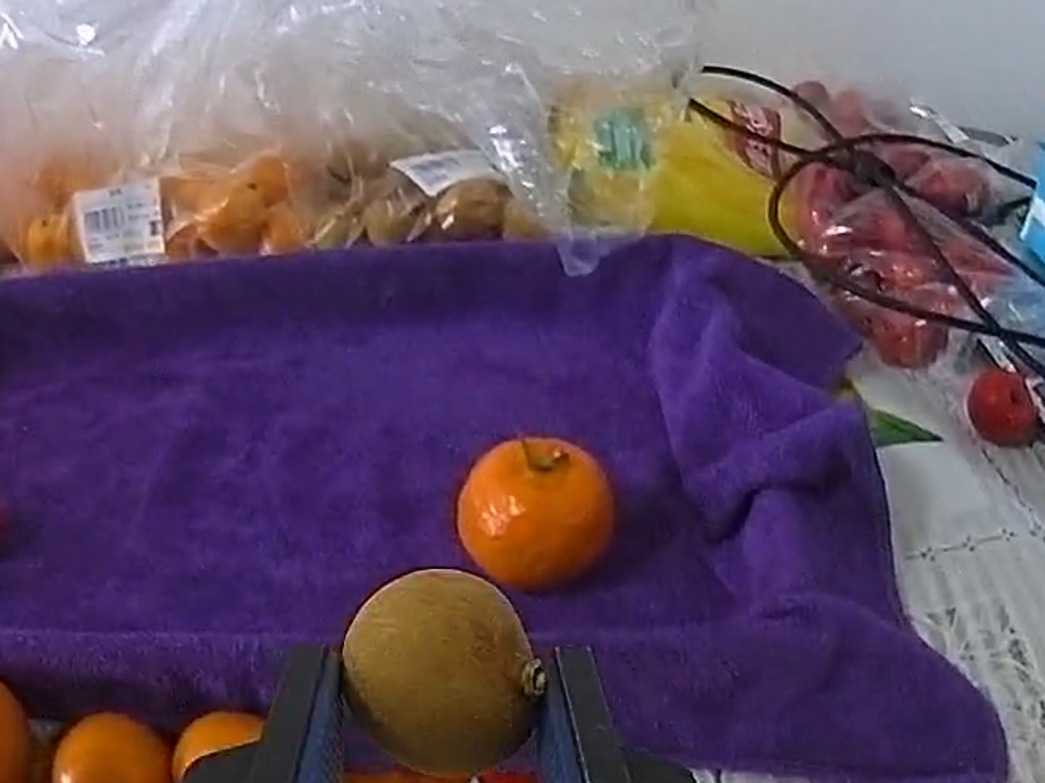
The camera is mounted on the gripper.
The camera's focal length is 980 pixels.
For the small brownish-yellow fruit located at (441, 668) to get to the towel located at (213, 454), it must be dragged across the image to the left.
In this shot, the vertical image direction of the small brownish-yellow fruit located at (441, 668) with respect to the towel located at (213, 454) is down.
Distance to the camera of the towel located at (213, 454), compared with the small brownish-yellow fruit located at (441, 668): farther.
